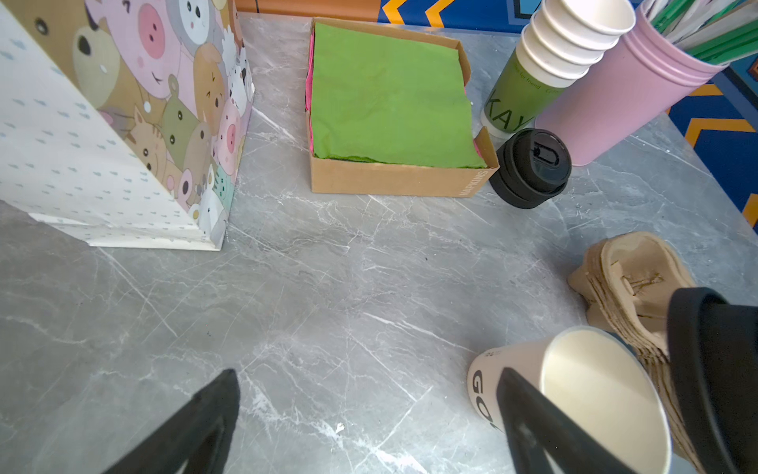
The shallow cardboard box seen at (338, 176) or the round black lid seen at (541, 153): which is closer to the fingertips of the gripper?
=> The shallow cardboard box
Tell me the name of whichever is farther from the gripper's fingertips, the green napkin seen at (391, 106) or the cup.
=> The green napkin
